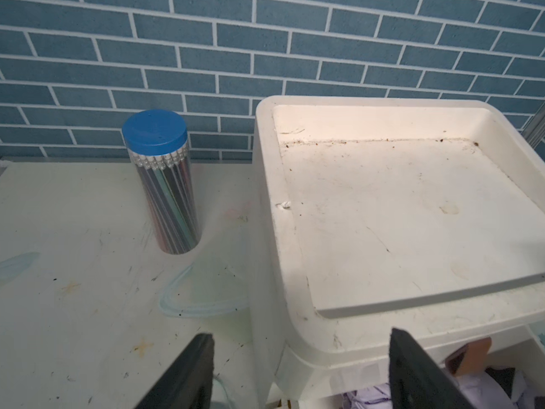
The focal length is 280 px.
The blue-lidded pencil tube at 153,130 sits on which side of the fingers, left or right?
Left!
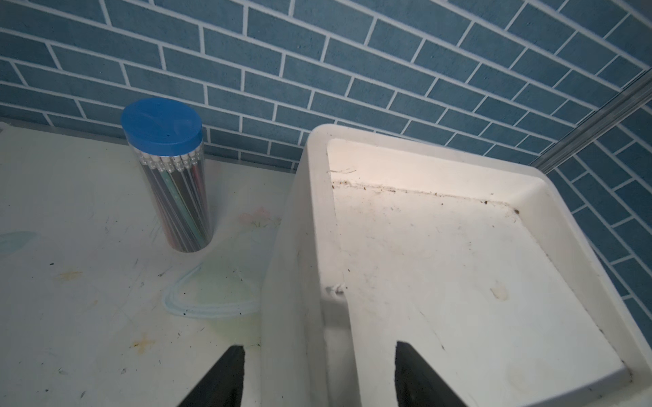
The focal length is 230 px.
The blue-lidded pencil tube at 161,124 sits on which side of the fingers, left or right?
Left!
